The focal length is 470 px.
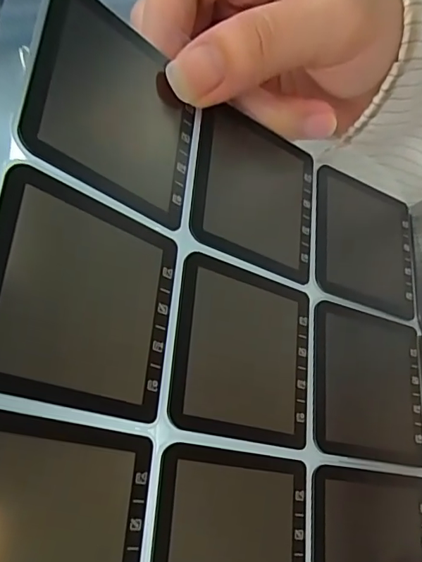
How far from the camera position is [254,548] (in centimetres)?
12.4

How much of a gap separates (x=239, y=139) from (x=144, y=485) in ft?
0.413

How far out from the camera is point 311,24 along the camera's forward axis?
16.7cm

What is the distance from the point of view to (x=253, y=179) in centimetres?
18.3

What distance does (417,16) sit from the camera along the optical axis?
0.603 ft

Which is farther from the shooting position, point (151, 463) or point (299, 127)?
point (299, 127)

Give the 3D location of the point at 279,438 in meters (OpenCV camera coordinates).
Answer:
(0.022, 0.051, 0.142)

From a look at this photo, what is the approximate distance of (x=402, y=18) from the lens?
7.17 inches

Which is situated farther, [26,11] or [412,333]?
[26,11]

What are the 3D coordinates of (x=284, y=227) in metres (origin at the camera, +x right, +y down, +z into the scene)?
(0.027, -0.017, 0.180)

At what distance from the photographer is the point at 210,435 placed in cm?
13.1

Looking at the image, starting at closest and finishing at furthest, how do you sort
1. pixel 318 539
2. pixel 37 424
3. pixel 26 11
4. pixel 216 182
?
pixel 37 424 < pixel 318 539 < pixel 216 182 < pixel 26 11

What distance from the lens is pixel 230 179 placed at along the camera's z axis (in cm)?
17.9

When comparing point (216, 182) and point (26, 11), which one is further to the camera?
point (26, 11)

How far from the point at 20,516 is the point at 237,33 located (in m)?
0.597

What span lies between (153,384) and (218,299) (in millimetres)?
38

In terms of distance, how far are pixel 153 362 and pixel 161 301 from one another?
19 millimetres

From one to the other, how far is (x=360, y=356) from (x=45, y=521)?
0.554 metres

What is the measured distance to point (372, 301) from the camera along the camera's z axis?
0.185 m

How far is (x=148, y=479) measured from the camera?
0.116 meters

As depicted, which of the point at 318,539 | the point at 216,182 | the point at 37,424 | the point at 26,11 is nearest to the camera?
the point at 37,424

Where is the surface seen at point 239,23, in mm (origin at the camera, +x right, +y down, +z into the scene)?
(9, -76, 166)
